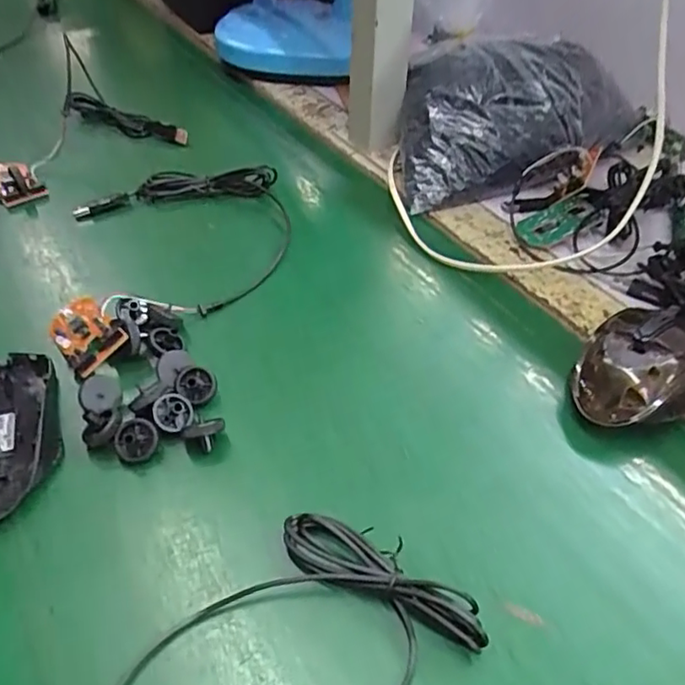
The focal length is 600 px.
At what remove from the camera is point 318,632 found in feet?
0.896

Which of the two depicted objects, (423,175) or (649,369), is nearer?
(649,369)

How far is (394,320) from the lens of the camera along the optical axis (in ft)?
1.370

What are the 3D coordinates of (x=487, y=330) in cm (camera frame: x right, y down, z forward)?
(9.5, -0.8, 39.3)

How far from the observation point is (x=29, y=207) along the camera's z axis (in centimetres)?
51.4

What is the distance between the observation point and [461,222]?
496 mm

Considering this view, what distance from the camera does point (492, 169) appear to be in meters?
0.511

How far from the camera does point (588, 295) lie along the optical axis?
434mm

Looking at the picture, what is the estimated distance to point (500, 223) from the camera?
1.620 feet

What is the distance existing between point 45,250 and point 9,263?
63 millimetres

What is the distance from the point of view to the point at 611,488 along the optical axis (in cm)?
32.5

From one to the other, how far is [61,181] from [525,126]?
42.8 cm

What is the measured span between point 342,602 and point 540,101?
43.3 centimetres

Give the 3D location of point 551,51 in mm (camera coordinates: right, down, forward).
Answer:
(189, -262, 541)

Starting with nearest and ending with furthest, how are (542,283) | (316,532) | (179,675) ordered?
1. (179,675)
2. (316,532)
3. (542,283)

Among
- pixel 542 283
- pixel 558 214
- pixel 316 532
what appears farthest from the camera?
pixel 558 214

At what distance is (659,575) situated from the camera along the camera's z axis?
29.0cm

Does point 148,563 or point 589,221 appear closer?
point 148,563

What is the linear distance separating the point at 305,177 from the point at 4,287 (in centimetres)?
27.1

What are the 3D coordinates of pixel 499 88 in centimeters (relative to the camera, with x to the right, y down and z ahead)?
(13.5, -21.7, 51.3)

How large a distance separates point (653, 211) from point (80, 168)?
53.5 cm

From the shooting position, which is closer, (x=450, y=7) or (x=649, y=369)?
(x=649, y=369)

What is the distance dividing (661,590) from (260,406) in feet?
0.822
